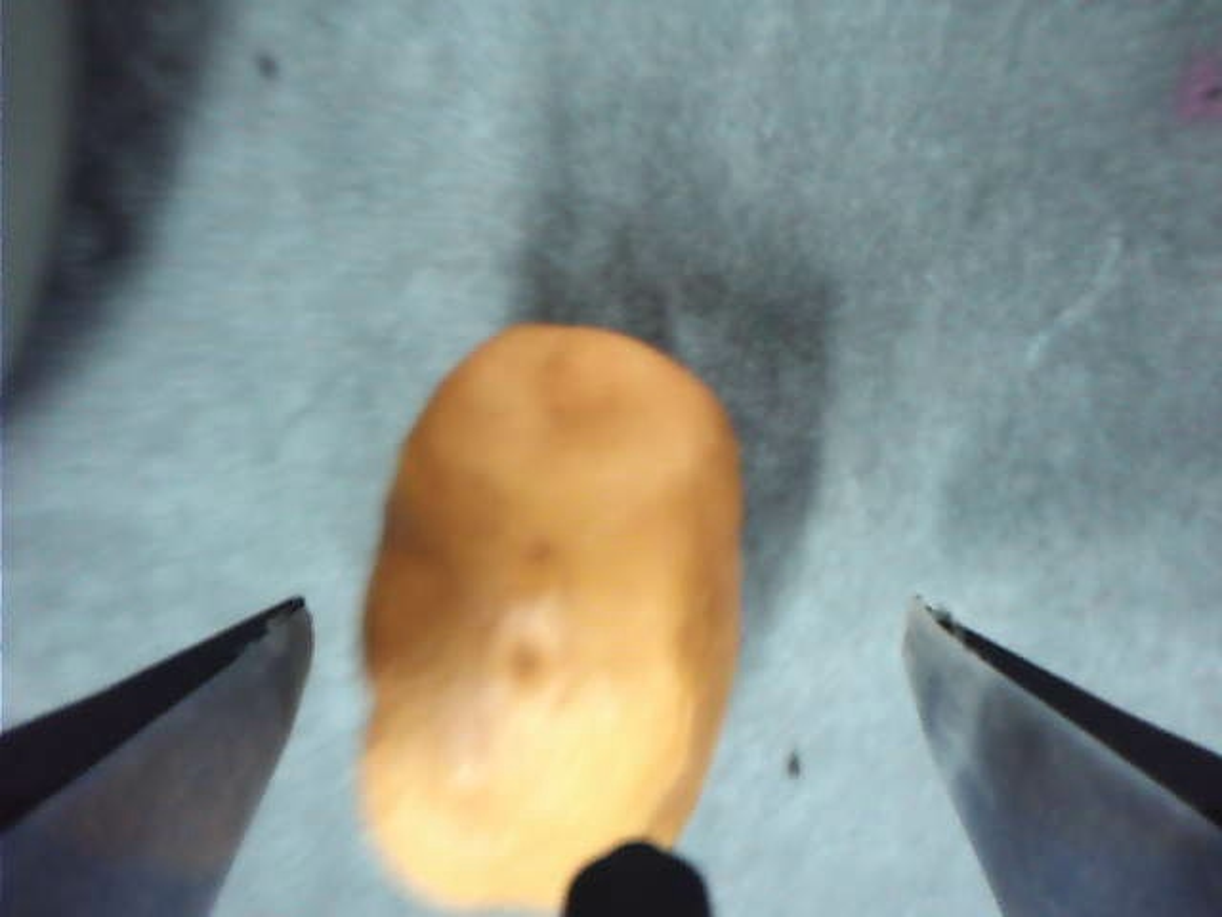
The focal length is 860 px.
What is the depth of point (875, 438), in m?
0.155
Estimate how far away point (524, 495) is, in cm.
11.4
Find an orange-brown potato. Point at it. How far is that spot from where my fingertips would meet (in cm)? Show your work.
Where the fingertips would meet: at (625, 622), depth ~ 13.4 cm
Orange-brown potato: at (554, 606), depth ~ 11.2 cm
Ahead = object depth - fingertip depth = 11.2 - 13.4 = -2.2 cm
Right of the fingertips ~ -0.9 cm
Down from the fingertips ~ -0.6 cm
Straight-line distance = sqrt(ahead**2 + right**2 + down**2) = sqrt((-2.2)**2 + (-0.9)**2 + (-0.6)**2) = 2.5 cm
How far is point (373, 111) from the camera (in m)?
0.162
